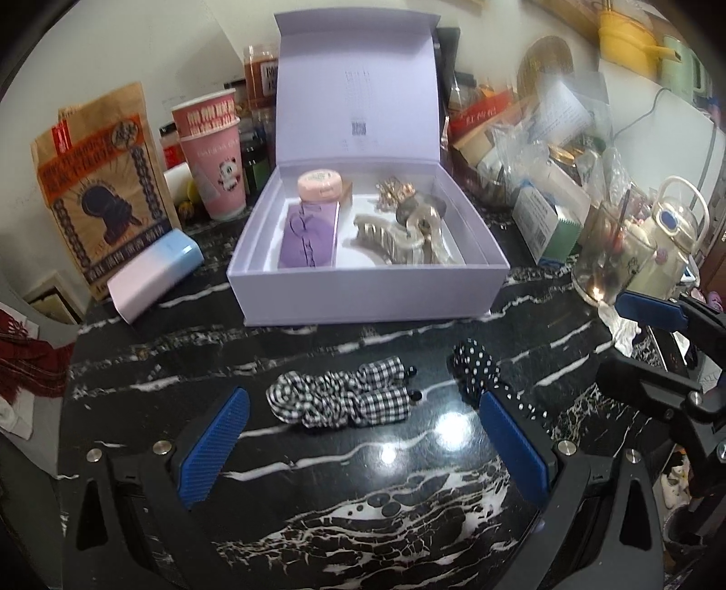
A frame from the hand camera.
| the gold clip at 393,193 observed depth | 33.1 centimeters |
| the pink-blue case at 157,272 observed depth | 23.5 centimeters |
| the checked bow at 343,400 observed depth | 16.9 centimeters |
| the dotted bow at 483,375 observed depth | 18.0 centimeters |
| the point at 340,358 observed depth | 21.4 centimeters |
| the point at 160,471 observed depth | 5.2 centimeters |
